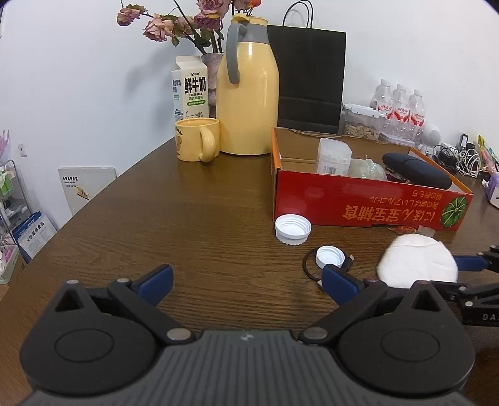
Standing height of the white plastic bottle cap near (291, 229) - 0.02 meters
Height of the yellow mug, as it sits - 0.08 meters
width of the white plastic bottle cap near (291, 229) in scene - 0.04 meters
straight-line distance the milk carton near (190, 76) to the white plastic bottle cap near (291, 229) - 0.46 meters
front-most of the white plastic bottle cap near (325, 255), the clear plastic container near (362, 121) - The white plastic bottle cap
